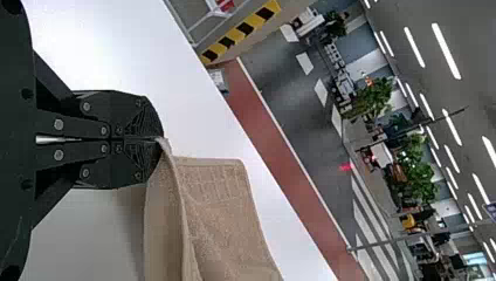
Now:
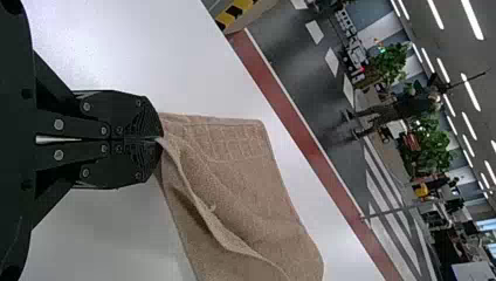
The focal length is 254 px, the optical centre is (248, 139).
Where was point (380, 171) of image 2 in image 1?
[367, 201]
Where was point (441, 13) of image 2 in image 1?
[422, 53]
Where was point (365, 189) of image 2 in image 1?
[352, 219]
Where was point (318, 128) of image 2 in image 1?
[305, 154]
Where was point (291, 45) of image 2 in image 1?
[282, 75]
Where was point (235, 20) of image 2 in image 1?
[227, 50]
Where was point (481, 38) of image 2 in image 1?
[458, 77]
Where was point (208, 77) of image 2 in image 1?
[188, 116]
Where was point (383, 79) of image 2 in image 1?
[369, 110]
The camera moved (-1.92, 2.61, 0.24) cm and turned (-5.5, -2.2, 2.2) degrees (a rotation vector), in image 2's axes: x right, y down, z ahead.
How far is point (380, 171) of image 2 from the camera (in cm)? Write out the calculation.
Same point in image 1: (367, 201)
Lens distortion: small
Without the rotation = (367, 201) rotated by (5.5, 2.2, -2.2) degrees = (379, 172)
Shift in x = 379 - 380 = -1 px, too small to triangulate
Depth ≈ 569.6 cm
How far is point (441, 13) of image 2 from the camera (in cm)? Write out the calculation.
Same point in image 1: (422, 53)
Lens distortion: small
Without the rotation = (422, 53) rotated by (5.5, 2.2, -2.2) degrees = (440, 14)
Shift in x = 440 - 441 = -1 px, too small to triangulate
Depth ≈ 593.6 cm
